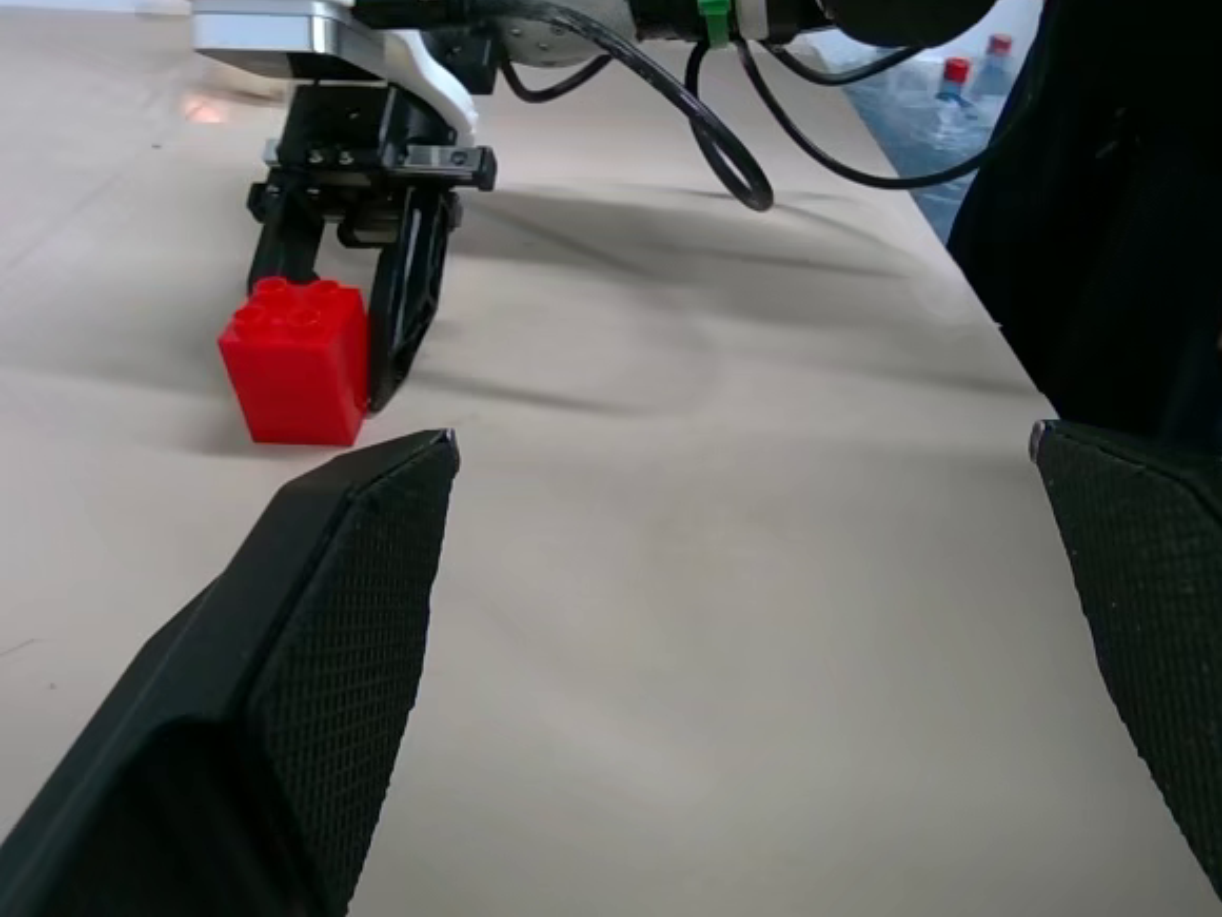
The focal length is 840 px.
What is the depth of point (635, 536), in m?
0.229
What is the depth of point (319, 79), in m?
0.266
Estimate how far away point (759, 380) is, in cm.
29.4
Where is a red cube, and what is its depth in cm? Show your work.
Position in the image: (298, 342)
Opposite edges: (293, 285), (293, 443)
Span in the image = 443 - 285 = 158 px
Real span ≈ 4.6 cm
Depth = focal length · real span / span in the image = 840 · 4.6 / 158 = 24.5 cm
